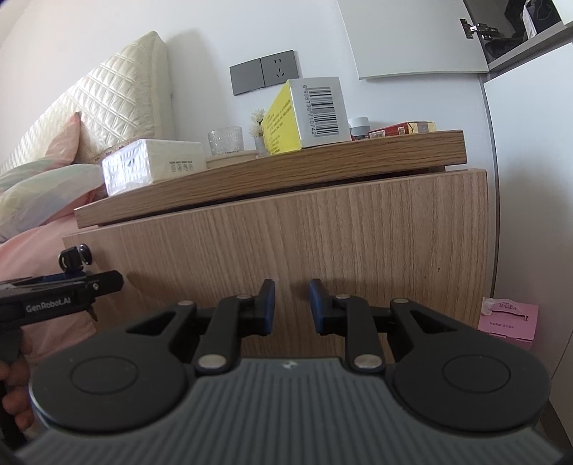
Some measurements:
Determine whether the spot at pixel (x=114, y=253) is positioned at a distance of less than 9 cm from the camera. Reply YES or NO. -> NO
depth from camera for the spot at pixel (x=217, y=288)
[cm] Number only. -> 16.6
How long would a straight line from the spot at pixel (x=194, y=47) to the spot at pixel (x=114, y=253) be in cm? Number only. -> 67.2
